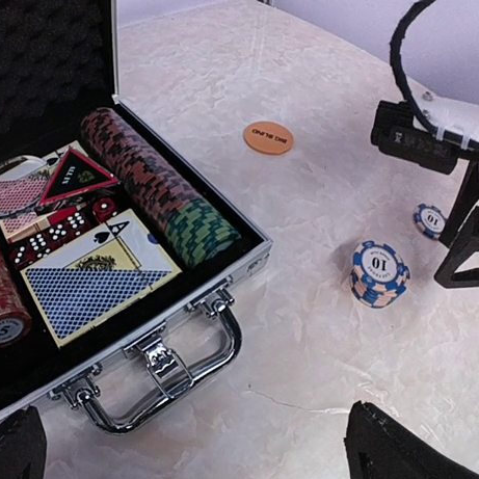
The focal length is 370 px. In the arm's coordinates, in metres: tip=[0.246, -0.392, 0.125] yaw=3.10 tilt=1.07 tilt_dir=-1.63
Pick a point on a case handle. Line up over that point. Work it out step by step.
Case handle: at (175, 379)
Spot straight below the gripper: (188, 454)
Offset right in the picture ≈ -0.008 m
Offset up in the picture ≈ 0.043 m
Picture right, in the arm's axes = (cos(yaw), sin(yaw)) = (cos(3.10), sin(3.10)) = (-0.999, 0.042)
Picture up, in the arm's axes = (-sin(yaw), cos(yaw)) = (-0.042, -0.999)
Move = offset right * picture right + offset up * picture up = -0.008 * (-0.999, 0.042) + 0.043 * (-0.042, -0.999) = (0.006, -0.043) m
Target = tip + move = (0.246, -0.392) + (0.006, -0.043) = (0.252, -0.435) m
Length of the move = sqrt(0.006^2 + (-0.043)^2) = 0.043 m
Lined up already (within 0.02 m)? 0.043 >= 0.02, so no
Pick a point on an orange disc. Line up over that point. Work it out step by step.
Orange disc: at (267, 137)
Spot straight below the gripper: (188, 454)
Offset right in the picture ≈ 0.079 m
Offset up in the picture ≈ 0.270 m
Picture right, in the arm's axes = (cos(yaw), sin(yaw)) = (cos(3.10), sin(3.10)) = (-0.999, 0.042)
Picture up, in the arm's axes = (-sin(yaw), cos(yaw)) = (-0.042, -0.999)
Move = offset right * picture right + offset up * picture up = 0.079 * (-0.999, 0.042) + 0.270 * (-0.042, -0.999) = (-0.090, -0.266) m
Target = tip + move = (0.246, -0.392) + (-0.090, -0.266) = (0.156, -0.658) m
Length of the move = sqrt((-0.090)^2 + (-0.266)^2) = 0.281 m
Lined up already (within 0.02 m)? 0.281 >= 0.02, so no
